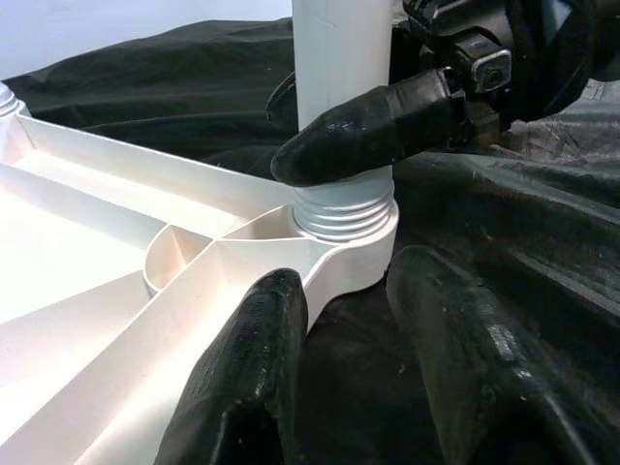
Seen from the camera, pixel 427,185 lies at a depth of 22.8 centimeters.
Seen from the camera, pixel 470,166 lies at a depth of 23.2 centimeters.
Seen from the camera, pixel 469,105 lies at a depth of 13.0 centimeters.
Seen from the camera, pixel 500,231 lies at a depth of 19.9 centimeters.
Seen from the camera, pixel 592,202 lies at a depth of 19.9 centimeters.
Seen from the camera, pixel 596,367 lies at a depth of 14.6 centimeters.
